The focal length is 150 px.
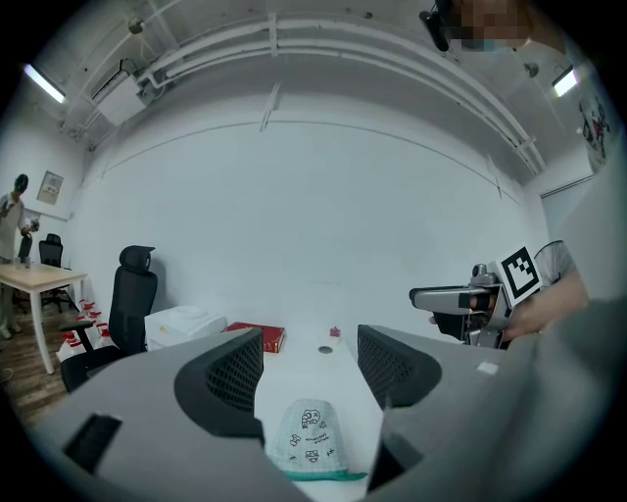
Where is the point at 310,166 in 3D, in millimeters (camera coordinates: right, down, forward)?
(-22, -539, 848)

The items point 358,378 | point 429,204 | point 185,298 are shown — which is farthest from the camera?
point 429,204

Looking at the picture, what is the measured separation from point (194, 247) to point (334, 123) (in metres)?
1.315

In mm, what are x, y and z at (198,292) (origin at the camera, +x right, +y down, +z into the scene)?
(-677, 237, 728)

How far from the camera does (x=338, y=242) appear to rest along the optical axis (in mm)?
791

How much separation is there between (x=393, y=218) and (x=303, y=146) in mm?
749

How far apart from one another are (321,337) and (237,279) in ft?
1.796

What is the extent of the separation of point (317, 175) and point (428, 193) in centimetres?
80.5

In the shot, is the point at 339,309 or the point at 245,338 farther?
the point at 339,309

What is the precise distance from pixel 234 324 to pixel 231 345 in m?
0.801

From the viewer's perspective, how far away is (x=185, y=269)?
2.432ft

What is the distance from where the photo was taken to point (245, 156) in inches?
33.24

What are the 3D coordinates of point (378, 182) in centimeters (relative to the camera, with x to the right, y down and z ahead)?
(41.8, -44.7, 85.6)

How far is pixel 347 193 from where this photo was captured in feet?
2.732

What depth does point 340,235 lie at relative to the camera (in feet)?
2.612

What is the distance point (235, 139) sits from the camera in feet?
2.830

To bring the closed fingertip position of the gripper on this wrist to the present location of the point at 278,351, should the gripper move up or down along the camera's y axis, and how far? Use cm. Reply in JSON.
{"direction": "down", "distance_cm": 37.7}

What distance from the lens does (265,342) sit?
0.558m

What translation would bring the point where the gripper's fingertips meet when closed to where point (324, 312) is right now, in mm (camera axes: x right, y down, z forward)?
(51, 260, 631)

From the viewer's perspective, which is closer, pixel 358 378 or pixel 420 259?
pixel 358 378

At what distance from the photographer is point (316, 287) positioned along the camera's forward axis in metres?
0.756

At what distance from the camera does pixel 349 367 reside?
0.493m

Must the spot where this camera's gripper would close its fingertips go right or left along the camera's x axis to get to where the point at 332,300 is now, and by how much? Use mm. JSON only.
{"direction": "right", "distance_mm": 92}

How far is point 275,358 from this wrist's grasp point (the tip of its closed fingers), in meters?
0.580

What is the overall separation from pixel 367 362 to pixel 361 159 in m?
1.095

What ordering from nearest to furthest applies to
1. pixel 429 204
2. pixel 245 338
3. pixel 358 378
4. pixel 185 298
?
1. pixel 245 338
2. pixel 358 378
3. pixel 185 298
4. pixel 429 204
